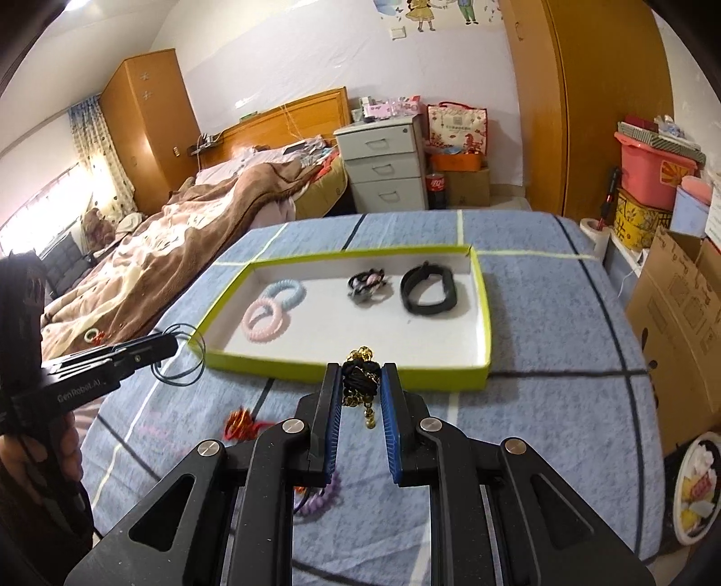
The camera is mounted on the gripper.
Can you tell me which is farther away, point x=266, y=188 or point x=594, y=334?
point x=266, y=188
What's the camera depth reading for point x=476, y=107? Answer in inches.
48 inches
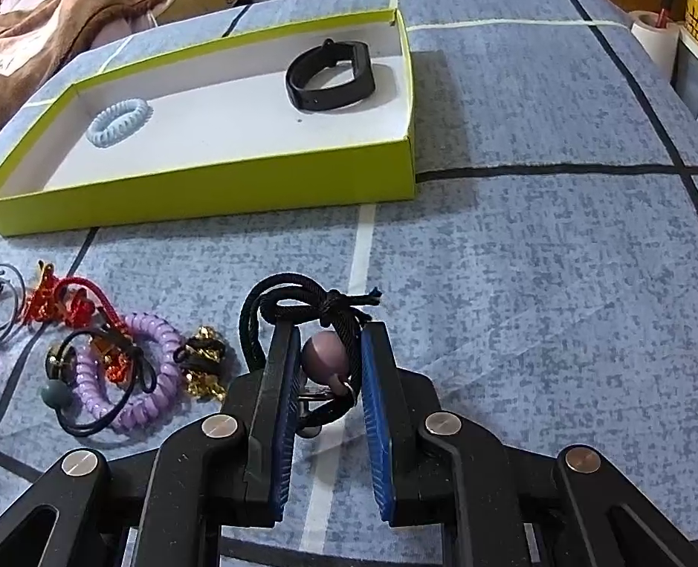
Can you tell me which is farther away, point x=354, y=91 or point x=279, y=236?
point x=354, y=91
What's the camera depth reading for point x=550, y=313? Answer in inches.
6 inches
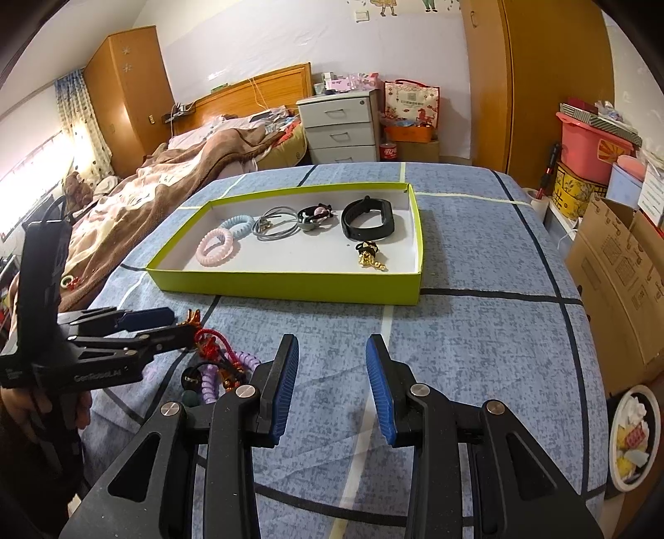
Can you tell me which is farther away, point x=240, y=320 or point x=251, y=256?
point x=251, y=256
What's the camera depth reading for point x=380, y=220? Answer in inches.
11 inches
